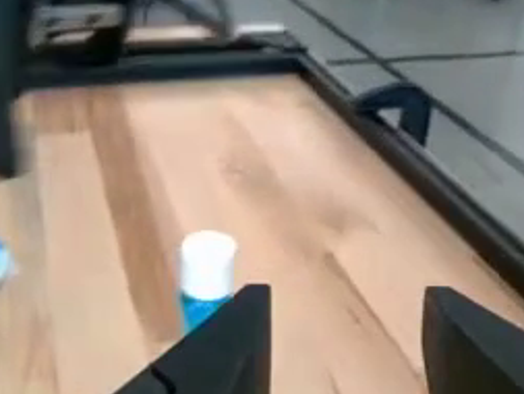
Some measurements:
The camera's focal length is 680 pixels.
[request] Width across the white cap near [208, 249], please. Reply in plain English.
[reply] 2.1 centimetres or so.
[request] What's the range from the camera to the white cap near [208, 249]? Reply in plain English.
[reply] About 27.6 centimetres.
